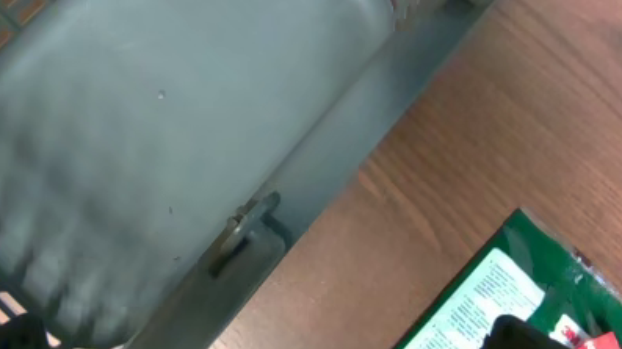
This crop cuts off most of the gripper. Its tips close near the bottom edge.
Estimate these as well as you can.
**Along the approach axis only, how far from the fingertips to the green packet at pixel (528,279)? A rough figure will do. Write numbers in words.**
two hundred forty-eight millimetres

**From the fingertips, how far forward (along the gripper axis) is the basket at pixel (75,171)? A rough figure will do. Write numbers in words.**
two hundred eighty-six millimetres

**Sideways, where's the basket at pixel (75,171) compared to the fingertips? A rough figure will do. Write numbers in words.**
left one hundred forty-seven millimetres

